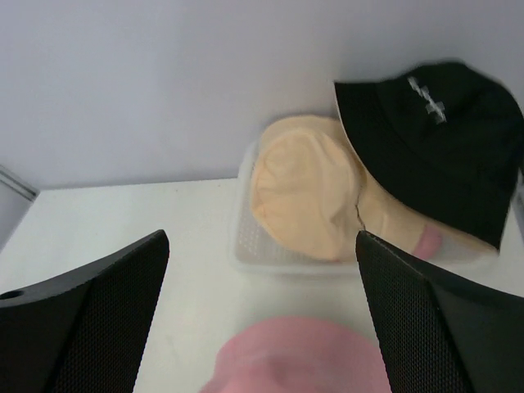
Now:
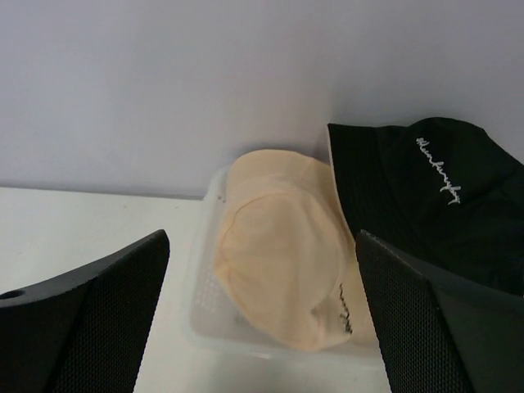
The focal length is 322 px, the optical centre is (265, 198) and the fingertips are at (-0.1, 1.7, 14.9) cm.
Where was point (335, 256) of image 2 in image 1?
[346, 174]
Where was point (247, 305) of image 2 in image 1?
[281, 232]
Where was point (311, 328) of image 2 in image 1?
[333, 235]
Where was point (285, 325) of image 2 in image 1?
[313, 240]
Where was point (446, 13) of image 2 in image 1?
out of view
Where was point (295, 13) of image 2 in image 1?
out of view
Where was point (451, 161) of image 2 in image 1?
[435, 89]
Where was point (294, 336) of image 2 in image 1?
[321, 248]
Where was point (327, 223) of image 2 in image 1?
[337, 150]
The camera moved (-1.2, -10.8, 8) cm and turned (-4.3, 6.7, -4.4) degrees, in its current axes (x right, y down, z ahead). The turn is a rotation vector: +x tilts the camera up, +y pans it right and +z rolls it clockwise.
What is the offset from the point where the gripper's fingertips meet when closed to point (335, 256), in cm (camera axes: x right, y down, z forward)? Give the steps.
Same point in image 1: (346, 174)
Lens distortion: small
Without the rotation = (346, 174) rotated by (4.3, -6.7, 4.4) degrees = (310, 155)
Disparity in y = 155 − 256 = -101 px
Pixels from centre = 155 − 198 = -43 px
Depth = (focal length × move down − pixels from centre × move ahead) ÷ disparity = (322 × (-10.8) − (-43) × 8) ÷ (-101) = (-3477.6 − (-344)) ÷ (-101) = -3133.6 ÷ (-101) = 31.0 cm
Right of the camera = (x − centre x) × depth ÷ focal length = (335 − 265) × 31.0 ÷ 322 = 6.7 cm
Down from the camera = (y − centre y) × depth ÷ focal length = (256 − 198) × 31.0 ÷ 322 = 5.6 cm
Offset = (right, down, depth) − fingertips = (6.7, 5.6, 31.0) − (-0.1, 1.7, 14.9) = (6.8, 3.9, 16.1) cm
Between the fingers? no
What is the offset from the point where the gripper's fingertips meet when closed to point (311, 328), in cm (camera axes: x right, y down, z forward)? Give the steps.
Same point in image 1: (333, 235)
Lens distortion: small
Without the rotation = (333, 235) rotated by (4.3, -6.7, 4.4) degrees = (292, 214)
Disparity in y = 214 − 328 = -114 px
Pixels from centre = 214 − 198 = 16 px
Depth = (focal length × move down − pixels from centre × move ahead) ÷ disparity = (322 × (-10.8) − 16 × 8) ÷ (-114) = (-3477.6 − 128) ÷ (-114) = -3605.6 ÷ (-114) = 31.6 cm
Right of the camera = (x − centre x) × depth ÷ focal length = (311 − 265) × 31.6 ÷ 322 = 4.5 cm
Down from the camera = (y − centre y) × depth ÷ focal length = (328 − 198) × 31.6 ÷ 322 = 12.8 cm
Offset = (right, down, depth) − fingertips = (4.5, 12.8, 31.6) − (-0.1, 1.7, 14.9) = (4.6, 11.1, 16.7) cm
Between the fingers? no
